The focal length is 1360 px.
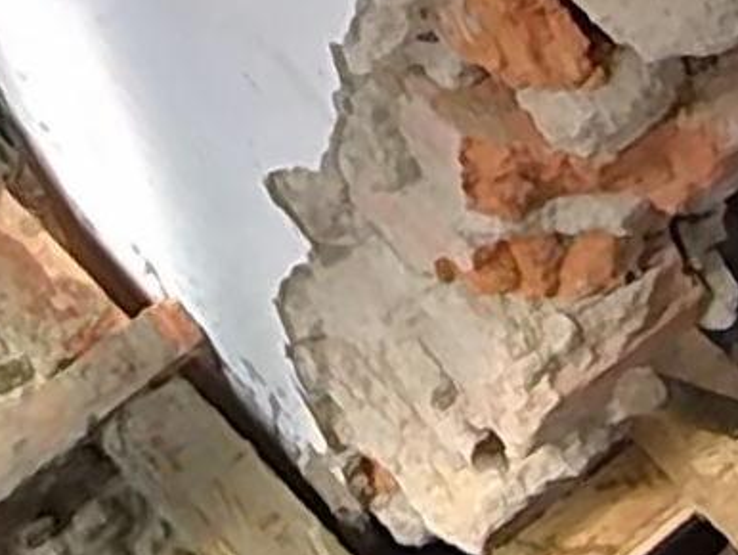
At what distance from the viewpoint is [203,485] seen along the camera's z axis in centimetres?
68.5

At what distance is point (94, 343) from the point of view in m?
0.705

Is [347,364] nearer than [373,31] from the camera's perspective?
No

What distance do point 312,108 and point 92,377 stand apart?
1.169ft

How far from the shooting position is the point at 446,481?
1.885ft

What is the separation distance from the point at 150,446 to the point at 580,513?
8.62 inches

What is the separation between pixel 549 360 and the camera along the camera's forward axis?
1.456ft

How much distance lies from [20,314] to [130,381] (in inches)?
2.97

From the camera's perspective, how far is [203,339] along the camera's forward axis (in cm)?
71.2

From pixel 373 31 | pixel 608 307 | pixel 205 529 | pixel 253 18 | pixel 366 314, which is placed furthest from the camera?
pixel 205 529

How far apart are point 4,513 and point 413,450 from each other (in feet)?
0.736

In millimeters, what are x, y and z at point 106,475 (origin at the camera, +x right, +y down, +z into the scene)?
(-139, 105, 733)

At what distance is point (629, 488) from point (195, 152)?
0.302 metres

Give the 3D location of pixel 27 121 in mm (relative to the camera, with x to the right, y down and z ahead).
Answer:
(-173, -79, 722)

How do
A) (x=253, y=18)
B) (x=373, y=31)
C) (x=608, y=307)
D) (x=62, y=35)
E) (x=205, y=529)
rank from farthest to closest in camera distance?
(x=205, y=529)
(x=62, y=35)
(x=608, y=307)
(x=253, y=18)
(x=373, y=31)

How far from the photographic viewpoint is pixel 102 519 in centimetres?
70.8

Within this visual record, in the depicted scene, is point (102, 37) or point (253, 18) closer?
point (253, 18)

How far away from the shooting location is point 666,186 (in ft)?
1.233

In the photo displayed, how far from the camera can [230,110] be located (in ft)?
1.440

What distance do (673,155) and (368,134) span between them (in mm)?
84

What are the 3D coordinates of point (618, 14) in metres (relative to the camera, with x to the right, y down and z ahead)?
(0.051, -0.054, 0.279)

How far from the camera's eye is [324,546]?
2.193ft
